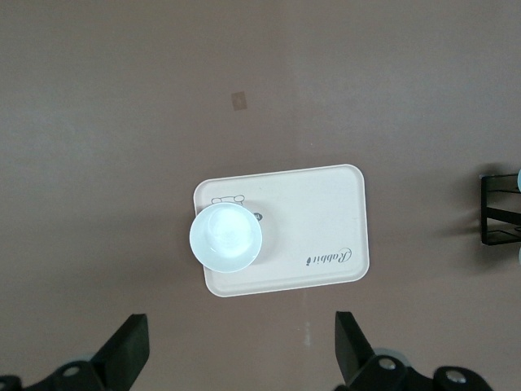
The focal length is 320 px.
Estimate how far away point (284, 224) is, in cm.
57.9
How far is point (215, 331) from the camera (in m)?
0.60
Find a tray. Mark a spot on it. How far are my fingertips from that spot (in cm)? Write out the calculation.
Where the fingertips would meet: at (243, 318), depth: about 16.4 cm
Tray: at (310, 209), depth: about 57.7 cm
Forward = object depth - fingertip depth = 57.7 - 16.4 = 41.3 cm
Right of the fingertips: about 9.7 cm
Down from the fingertips: about -4.3 cm
Distance = sqrt(forward^2 + right^2 + down^2) = sqrt(41.3^2 + 9.7^2 + (-4.3)^2) = 42.6 cm
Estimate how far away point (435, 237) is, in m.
0.59
